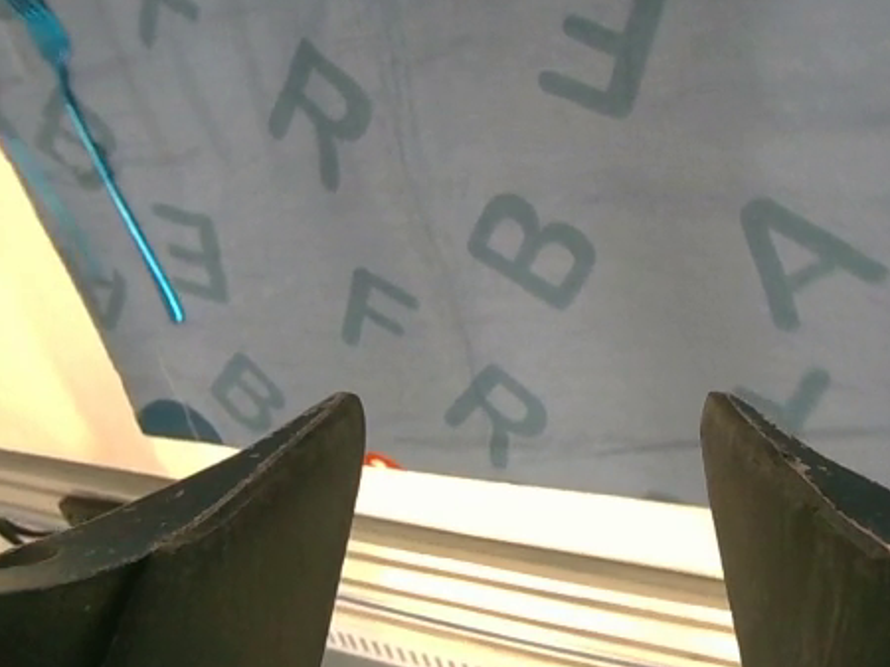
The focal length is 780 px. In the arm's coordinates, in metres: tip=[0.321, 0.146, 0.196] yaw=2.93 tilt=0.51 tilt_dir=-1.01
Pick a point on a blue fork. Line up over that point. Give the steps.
Blue fork: at (50, 40)
Going straight down, the gripper lands at: (705, 136)
Gap right in the image ≈ -0.337 m
Gap up in the image ≈ 0.007 m
Image right, in the arm's axes = (cos(yaw), sin(yaw)) = (cos(2.93), sin(2.93)) = (-0.978, 0.210)
Image up, in the arm's axes = (-sin(yaw), cos(yaw)) = (-0.210, -0.978)
Move = gap right * image right + gap up * image up = -0.337 * (-0.978, 0.210) + 0.007 * (-0.210, -0.978) = (0.328, -0.078) m
New position = tip + move = (0.321, 0.146) + (0.328, -0.078) = (0.649, 0.068) m
Length of the move = sqrt(0.328^2 + (-0.078)^2) = 0.337 m
Lined up before moving (within 0.02 m)? 0.337 >= 0.02, so no
